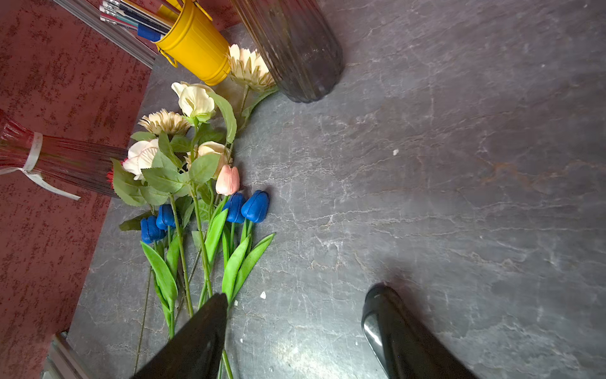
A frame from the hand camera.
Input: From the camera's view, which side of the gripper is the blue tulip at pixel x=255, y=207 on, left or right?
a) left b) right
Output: a
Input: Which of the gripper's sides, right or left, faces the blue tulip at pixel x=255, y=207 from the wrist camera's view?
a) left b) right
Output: a
